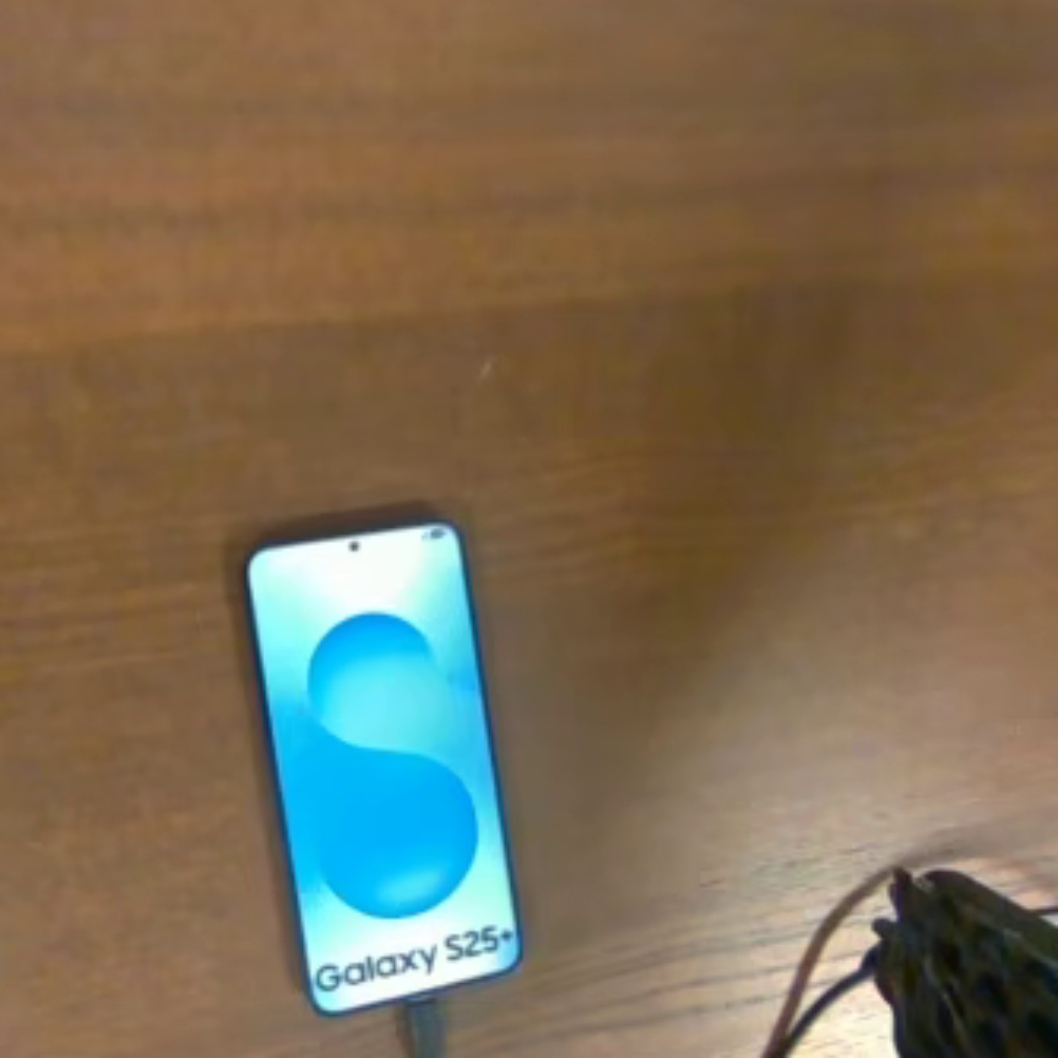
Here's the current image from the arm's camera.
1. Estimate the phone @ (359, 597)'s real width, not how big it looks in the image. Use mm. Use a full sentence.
For the phone @ (359, 597), the width is 72mm.
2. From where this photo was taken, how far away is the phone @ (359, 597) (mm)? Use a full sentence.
From where the picture was taken, the phone @ (359, 597) is about 343mm away.
